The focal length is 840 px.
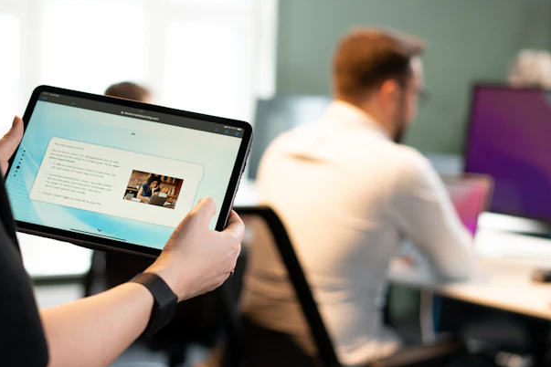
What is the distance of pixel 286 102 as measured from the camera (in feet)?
11.3

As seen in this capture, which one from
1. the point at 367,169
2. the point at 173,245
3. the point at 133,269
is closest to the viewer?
the point at 173,245

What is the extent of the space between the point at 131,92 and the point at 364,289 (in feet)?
3.31

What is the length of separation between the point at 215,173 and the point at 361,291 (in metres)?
1.11

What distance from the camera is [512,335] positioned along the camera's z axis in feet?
13.5

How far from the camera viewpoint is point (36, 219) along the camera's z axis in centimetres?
95

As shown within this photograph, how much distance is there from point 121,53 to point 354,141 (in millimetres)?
2600

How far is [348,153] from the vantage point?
1.97 m

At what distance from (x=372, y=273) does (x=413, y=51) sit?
26.5 inches

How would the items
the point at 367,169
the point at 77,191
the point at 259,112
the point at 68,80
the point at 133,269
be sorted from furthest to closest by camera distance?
the point at 68,80 > the point at 259,112 > the point at 133,269 > the point at 367,169 > the point at 77,191

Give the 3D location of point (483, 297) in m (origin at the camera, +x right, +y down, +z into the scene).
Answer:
(0.51, 0.28, 2.05)

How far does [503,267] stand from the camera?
244 cm

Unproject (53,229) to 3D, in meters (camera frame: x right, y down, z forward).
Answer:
(-0.25, 0.05, 0.94)

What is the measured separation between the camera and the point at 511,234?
2.97 meters

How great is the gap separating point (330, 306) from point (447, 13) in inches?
145

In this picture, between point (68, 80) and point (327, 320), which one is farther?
point (68, 80)

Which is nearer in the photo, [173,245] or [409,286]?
[173,245]

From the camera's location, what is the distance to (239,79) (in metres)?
4.65

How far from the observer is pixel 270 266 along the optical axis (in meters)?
1.98

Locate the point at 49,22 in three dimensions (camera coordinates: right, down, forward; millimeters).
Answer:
(-1125, -804, 4126)

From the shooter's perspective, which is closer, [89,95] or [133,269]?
[89,95]

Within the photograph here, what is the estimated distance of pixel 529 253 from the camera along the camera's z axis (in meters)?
2.65

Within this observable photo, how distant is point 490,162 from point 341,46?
24.2 inches
